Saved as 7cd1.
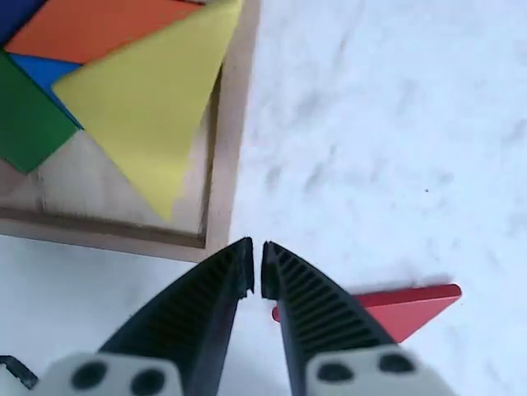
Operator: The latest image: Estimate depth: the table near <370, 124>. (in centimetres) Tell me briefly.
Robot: Roughly 15.3 centimetres.
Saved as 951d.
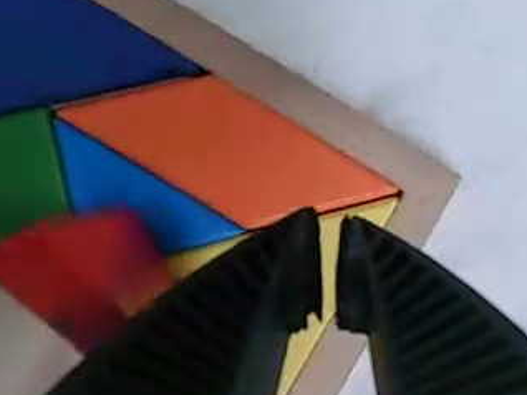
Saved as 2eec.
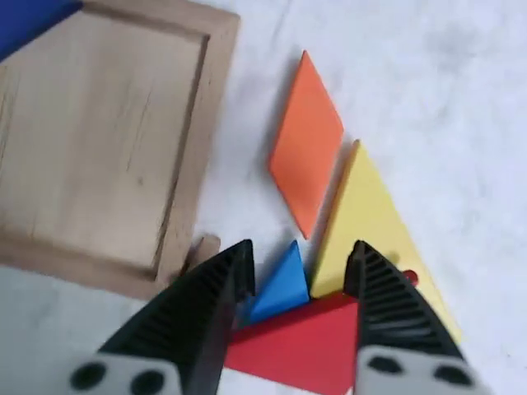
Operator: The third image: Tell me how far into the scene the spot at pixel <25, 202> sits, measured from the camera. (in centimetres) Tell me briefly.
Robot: Approximately 16.7 centimetres.
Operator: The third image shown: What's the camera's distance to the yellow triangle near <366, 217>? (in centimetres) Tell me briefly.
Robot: Roughly 15.9 centimetres.
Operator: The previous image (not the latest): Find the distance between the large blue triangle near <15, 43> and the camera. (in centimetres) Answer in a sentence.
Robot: The camera is 18.3 centimetres from the large blue triangle near <15, 43>.
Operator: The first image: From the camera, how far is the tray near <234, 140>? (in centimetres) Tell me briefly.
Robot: Around 15.6 centimetres.
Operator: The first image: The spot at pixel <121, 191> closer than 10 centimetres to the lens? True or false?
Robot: false
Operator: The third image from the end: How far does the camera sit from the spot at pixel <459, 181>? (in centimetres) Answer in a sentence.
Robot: I'd say 16.5 centimetres.
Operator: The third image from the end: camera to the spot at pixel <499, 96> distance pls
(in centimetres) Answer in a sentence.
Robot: The camera is 14.4 centimetres from the spot at pixel <499, 96>.
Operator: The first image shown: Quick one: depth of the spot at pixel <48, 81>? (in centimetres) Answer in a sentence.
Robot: It's roughly 14.3 centimetres from the lens.
